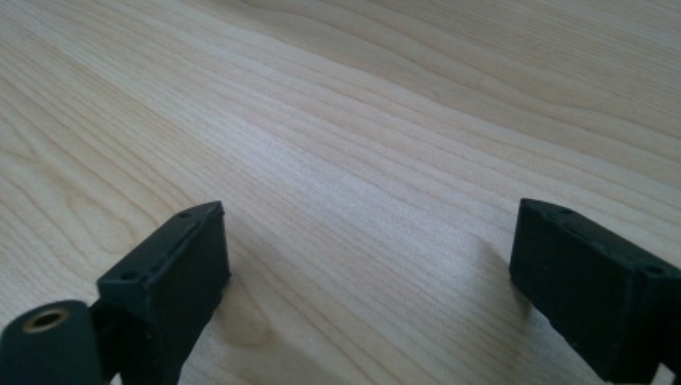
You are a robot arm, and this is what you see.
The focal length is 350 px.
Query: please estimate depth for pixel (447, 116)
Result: approximately 13.0 cm
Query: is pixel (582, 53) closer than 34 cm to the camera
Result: yes
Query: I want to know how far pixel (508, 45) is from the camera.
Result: approximately 14.8 cm
